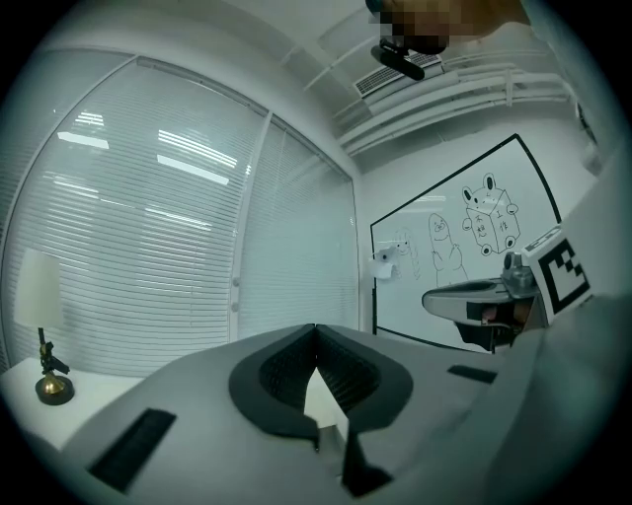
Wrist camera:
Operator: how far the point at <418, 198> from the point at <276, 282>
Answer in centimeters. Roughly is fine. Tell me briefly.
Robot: I'd say 100 cm.
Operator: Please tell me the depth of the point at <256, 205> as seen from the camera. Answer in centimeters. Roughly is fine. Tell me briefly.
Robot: Its depth is about 71 cm.
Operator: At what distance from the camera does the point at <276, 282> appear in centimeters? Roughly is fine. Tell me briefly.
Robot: 73 cm, roughly.
